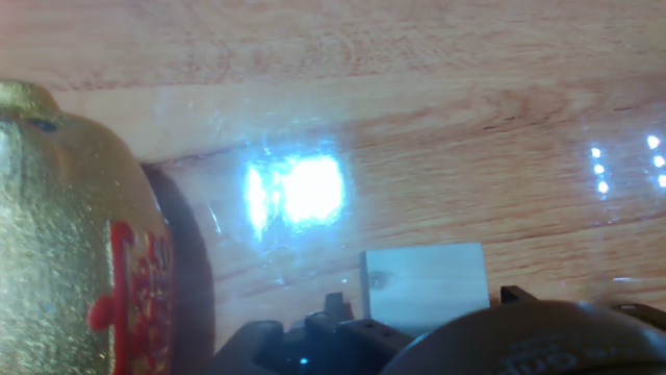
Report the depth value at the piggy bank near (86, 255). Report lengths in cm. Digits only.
15
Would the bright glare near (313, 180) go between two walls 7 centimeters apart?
yes
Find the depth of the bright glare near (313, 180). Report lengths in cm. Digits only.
25
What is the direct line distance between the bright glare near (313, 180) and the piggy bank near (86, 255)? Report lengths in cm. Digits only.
12
